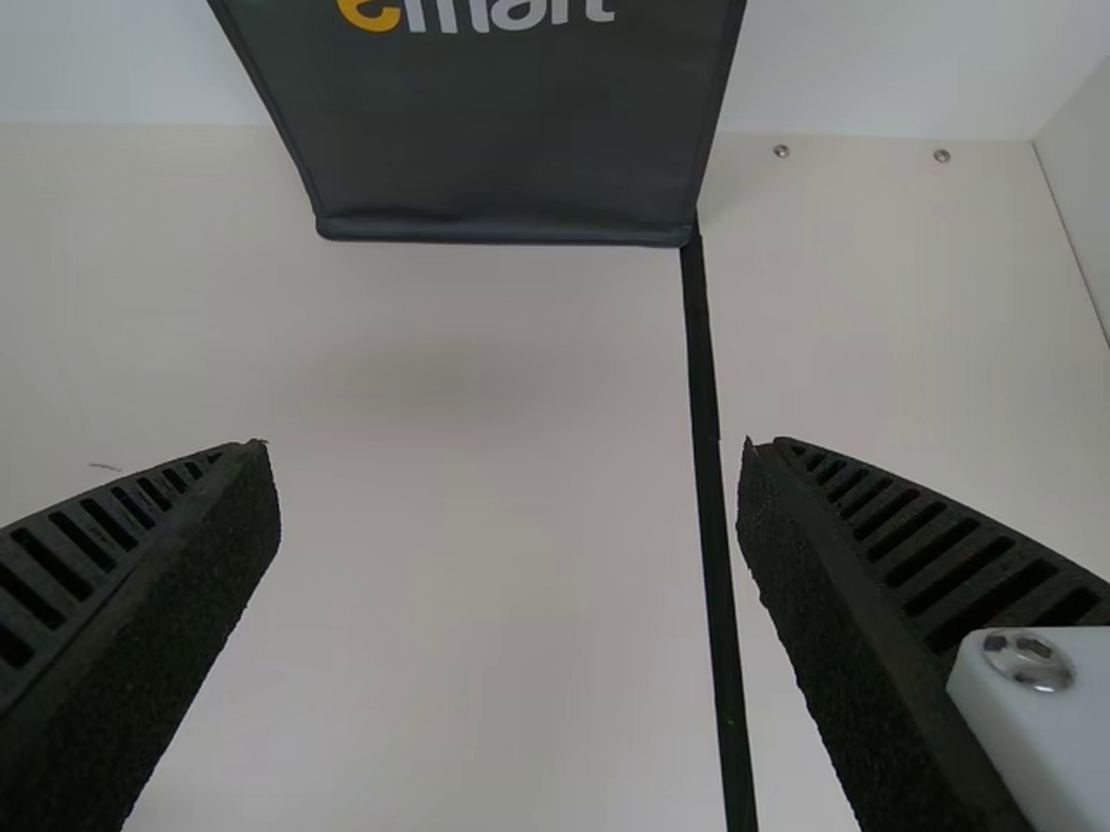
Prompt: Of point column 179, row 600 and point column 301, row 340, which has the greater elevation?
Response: point column 179, row 600

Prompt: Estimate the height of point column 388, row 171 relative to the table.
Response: 65 millimetres

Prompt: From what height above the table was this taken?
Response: 435 millimetres

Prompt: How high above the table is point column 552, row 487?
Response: 0 millimetres

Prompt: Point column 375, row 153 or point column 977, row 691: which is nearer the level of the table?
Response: point column 375, row 153

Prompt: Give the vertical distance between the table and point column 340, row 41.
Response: 169 millimetres

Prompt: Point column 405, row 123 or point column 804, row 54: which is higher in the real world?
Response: point column 405, row 123

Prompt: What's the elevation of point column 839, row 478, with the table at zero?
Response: 341 millimetres

